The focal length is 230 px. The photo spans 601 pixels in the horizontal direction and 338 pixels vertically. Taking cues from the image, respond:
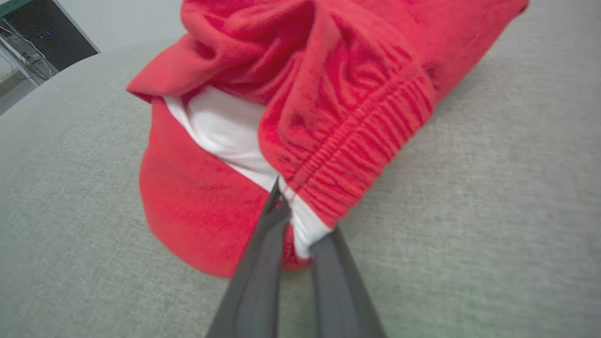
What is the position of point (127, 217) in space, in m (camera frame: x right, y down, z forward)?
(-0.097, 0.029, 0.128)

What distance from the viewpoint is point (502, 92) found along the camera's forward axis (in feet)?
0.392

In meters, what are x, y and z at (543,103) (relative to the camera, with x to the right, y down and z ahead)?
(0.124, -0.032, 0.110)

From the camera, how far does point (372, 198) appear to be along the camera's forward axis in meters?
0.100

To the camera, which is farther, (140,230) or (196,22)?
(140,230)

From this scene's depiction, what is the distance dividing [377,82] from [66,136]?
279 millimetres

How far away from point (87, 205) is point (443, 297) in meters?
0.199

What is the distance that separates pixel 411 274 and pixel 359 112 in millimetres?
61

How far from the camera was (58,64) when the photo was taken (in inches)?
60.97

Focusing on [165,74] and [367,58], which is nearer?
[367,58]

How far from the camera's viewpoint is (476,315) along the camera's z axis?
0.070 m

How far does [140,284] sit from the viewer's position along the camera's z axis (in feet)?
0.343

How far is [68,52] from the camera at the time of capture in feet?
5.189

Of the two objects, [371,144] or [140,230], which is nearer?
[371,144]

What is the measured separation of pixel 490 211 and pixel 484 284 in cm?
2.8

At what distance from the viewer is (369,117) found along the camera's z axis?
6.9cm

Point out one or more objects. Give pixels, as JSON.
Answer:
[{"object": "ribbed red band", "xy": [357, 155]}]

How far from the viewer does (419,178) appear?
0.101 meters
